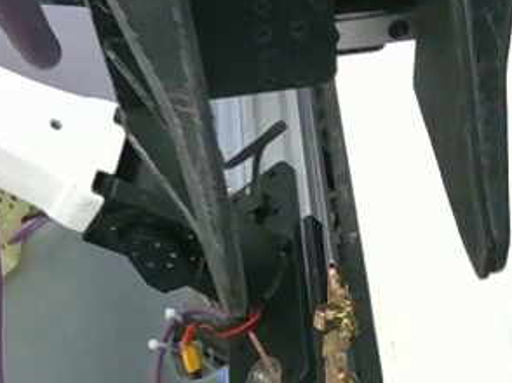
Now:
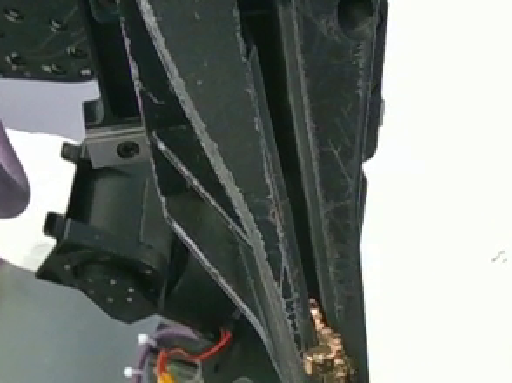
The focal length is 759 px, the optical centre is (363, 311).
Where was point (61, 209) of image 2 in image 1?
[110, 169]
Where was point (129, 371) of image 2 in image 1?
[154, 343]
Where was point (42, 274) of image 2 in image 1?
[88, 234]
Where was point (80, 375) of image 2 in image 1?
[103, 344]
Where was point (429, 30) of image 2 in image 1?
hidden
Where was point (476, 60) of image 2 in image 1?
out of view
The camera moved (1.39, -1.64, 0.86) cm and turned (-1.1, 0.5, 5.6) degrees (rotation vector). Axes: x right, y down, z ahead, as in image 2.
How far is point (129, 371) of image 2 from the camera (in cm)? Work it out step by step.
In image 1: (154, 343)
Lens distortion: small
Without the rotation = (154, 343) rotated by (1.1, -0.5, -5.6) degrees = (150, 349)
Shift in y = 349 - 371 = -22 px
Pixels from centre = 349 - 311 = 38 px
Depth = (focal length * move down - pixels from centre * move ahead) / shift = (759 * (-1.64) - 38 * 0.86) / (-22) = (-1244.76 - 32.68) / (-22) = -1277.44 / (-22) = 58.1 cm
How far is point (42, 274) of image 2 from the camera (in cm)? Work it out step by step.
In image 1: (88, 234)
Lens distortion: small
Without the rotation = (88, 234) rotated by (1.1, -0.5, -5.6) degrees = (73, 247)
Shift in x = 73 - 42 = 31 px
Pixels from centre = 73 - 363 = -290 px
Depth = (focal length * move right - pixels from centre * move ahead) / shift = (759 * 1.39 - (-290) * 0.86) / 31 = (1055.01 - (-249.4)) / 31 = 1304.41 / 31 = 42.1 cm
